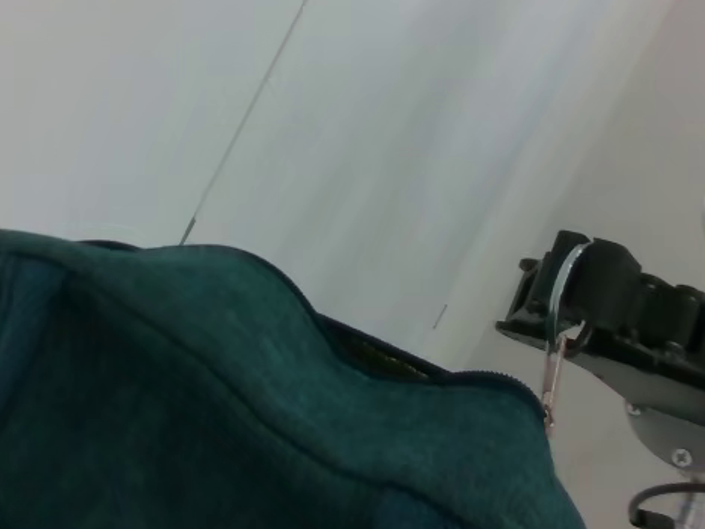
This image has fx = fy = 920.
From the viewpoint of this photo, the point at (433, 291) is 129 cm away.
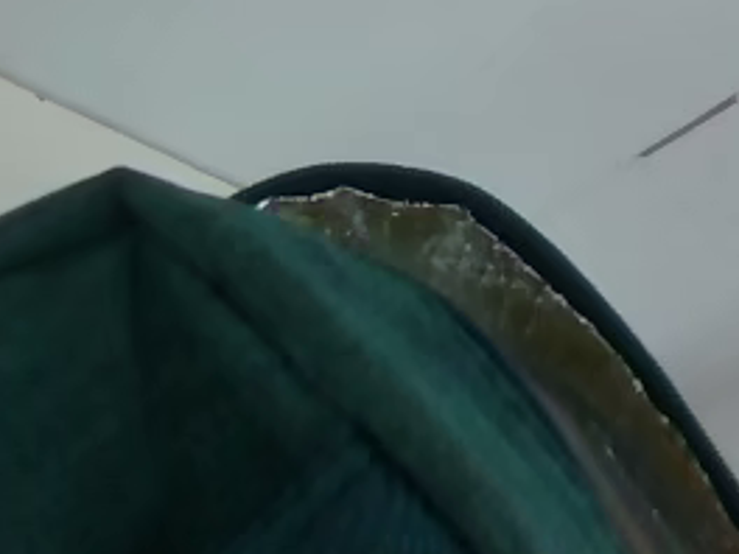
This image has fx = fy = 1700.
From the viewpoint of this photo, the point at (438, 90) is 61 cm away.
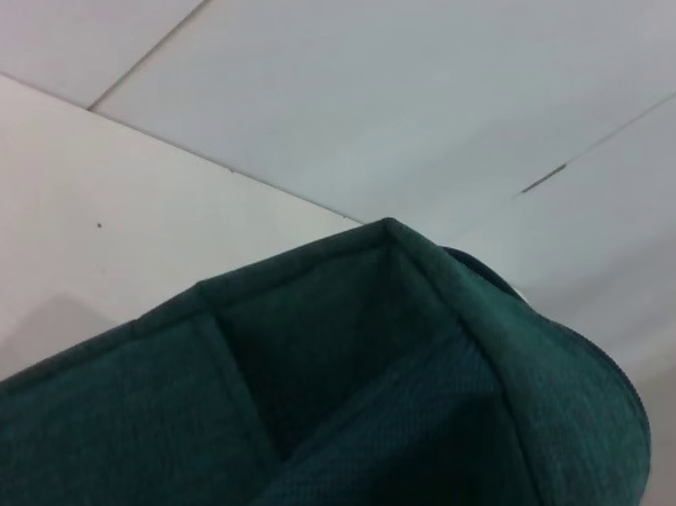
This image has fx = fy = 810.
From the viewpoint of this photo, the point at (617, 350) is 131 cm away.
